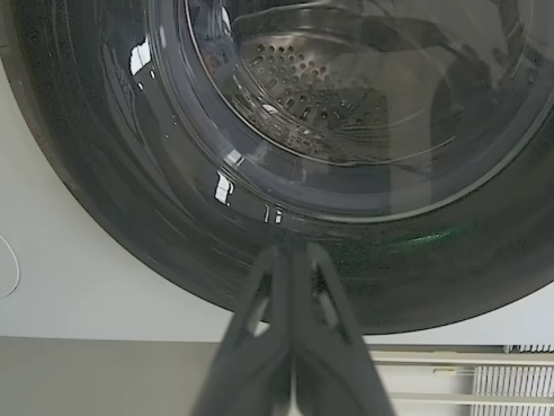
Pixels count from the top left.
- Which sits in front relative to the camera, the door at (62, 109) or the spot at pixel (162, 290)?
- The door at (62, 109)
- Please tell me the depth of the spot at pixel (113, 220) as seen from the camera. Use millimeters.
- 421 millimeters
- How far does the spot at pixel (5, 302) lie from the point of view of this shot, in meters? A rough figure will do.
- 0.55 meters
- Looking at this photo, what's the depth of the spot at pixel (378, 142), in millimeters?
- 424 millimeters
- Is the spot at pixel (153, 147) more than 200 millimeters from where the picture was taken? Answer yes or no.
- Yes
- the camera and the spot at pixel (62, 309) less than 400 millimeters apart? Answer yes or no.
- No
